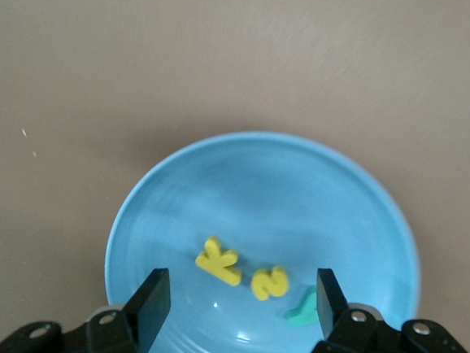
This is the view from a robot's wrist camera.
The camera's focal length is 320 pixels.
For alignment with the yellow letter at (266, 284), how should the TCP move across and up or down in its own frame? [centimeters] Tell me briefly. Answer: It's 1.3 cm to the right and 2.5 cm down.
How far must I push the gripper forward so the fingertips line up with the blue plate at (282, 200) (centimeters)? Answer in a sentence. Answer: Moving straight along its axis, the tool tip reaches the level of the blue plate at (282, 200) after 4.7 cm.
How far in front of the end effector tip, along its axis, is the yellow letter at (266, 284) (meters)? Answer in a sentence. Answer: Projected onto the approach axis, the distance from the fingertips to the yellow letter at (266, 284) comes to 0.047 m.
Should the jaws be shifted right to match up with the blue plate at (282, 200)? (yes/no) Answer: Yes.
